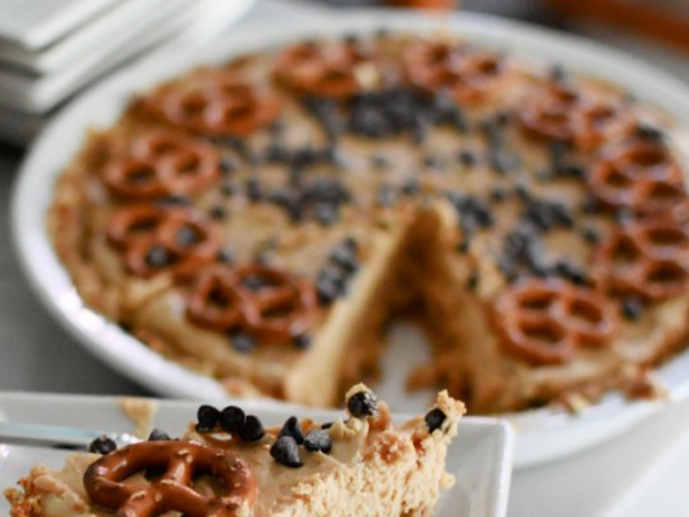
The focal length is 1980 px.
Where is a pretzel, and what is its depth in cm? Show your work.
Position in the image: (170, 493)
Opposite edges: (86, 490), (255, 495)
Size in pixels = sqrt((255 - 86)^2 + (495 - 490)^2) = 169 px
Physical size: about 4.0 cm
Depth = focal length * physical size / size in pixels = 1980 * 4.0 / 169 = 46.9 cm
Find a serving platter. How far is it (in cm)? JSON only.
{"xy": [406, 354], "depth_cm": 68.2}
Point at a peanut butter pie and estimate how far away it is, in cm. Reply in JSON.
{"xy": [399, 223], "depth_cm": 70.9}
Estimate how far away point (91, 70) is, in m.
0.749
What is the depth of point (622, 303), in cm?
65.5
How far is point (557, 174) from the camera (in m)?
0.735
